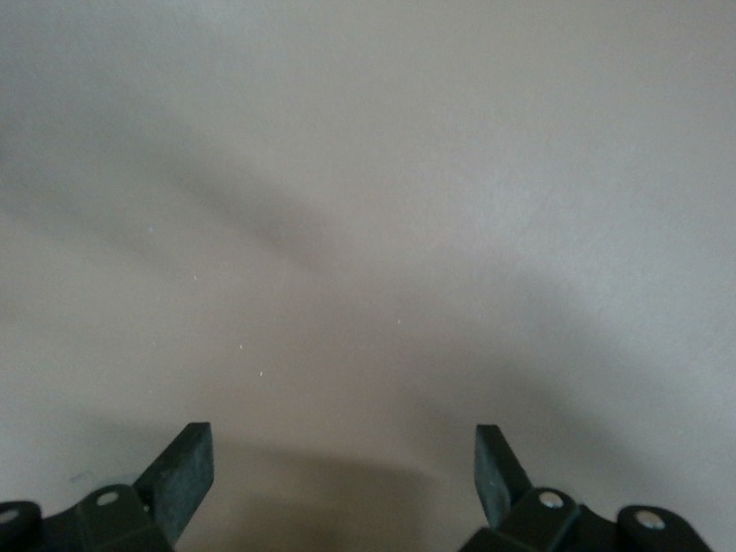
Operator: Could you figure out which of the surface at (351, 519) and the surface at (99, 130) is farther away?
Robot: Of the two, the surface at (351, 519) and the surface at (99, 130), the farther is the surface at (351, 519).
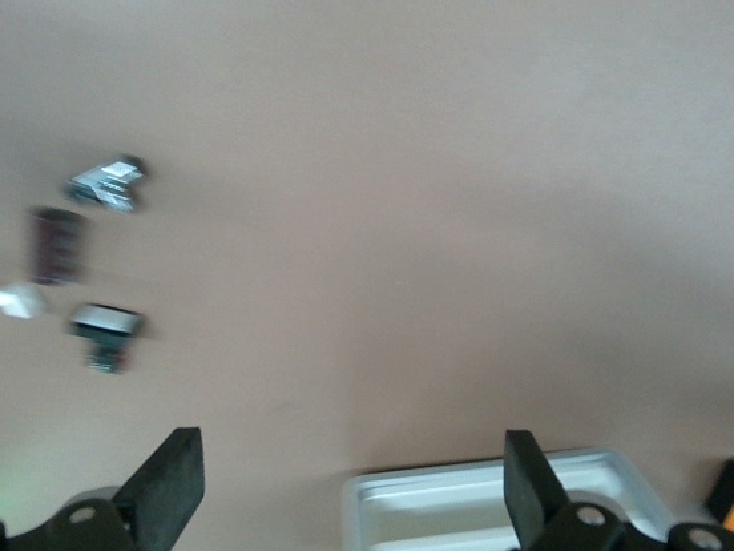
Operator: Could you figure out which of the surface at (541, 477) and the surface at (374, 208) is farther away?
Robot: Of the two, the surface at (541, 477) and the surface at (374, 208), the farther is the surface at (374, 208).
